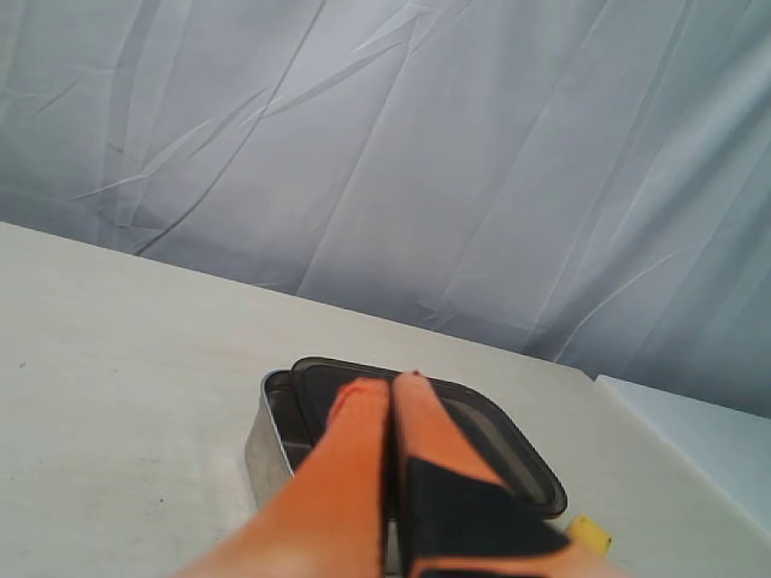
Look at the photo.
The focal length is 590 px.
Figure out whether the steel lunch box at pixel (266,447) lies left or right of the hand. Left, as far as I can tell.
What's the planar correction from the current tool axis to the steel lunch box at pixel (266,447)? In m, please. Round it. It's 0.08 m to the left and 0.19 m down.
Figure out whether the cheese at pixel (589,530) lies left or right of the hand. Right, as far as I can tell.
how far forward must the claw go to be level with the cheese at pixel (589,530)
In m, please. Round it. About 0.28 m.
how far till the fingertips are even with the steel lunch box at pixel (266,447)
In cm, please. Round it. Approximately 24 cm.
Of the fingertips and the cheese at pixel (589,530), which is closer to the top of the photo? The fingertips are closer to the top edge than the cheese at pixel (589,530).
